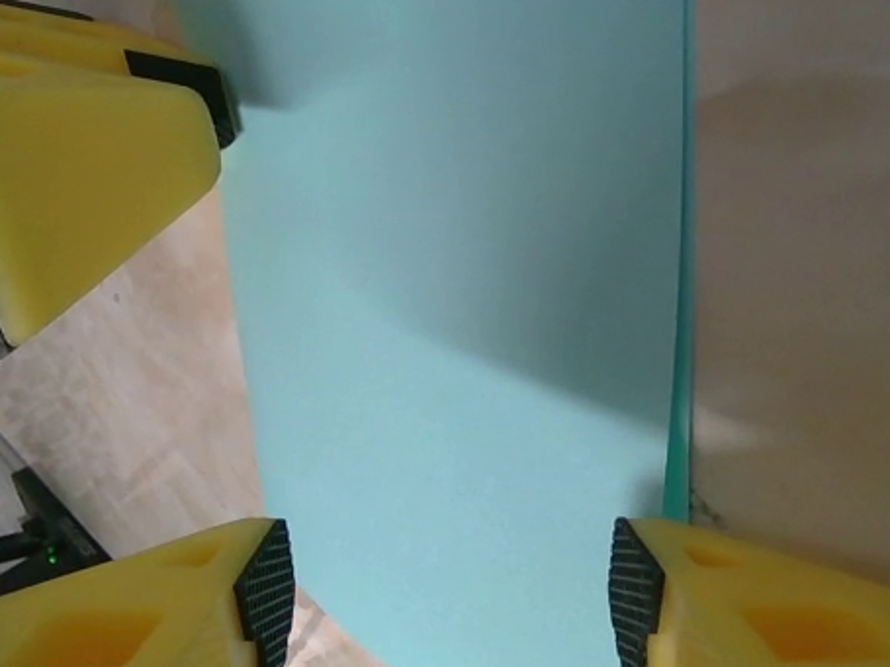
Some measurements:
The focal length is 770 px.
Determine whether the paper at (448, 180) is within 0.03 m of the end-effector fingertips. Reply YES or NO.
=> NO
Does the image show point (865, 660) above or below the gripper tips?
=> below
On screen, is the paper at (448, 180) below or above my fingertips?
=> above
